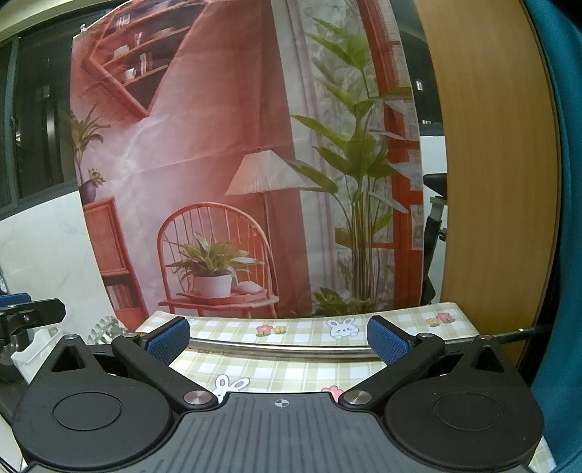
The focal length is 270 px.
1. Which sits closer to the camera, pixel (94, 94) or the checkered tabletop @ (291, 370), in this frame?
The checkered tabletop @ (291, 370)
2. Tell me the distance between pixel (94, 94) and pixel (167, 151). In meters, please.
0.46m
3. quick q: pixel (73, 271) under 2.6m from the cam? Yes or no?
Yes
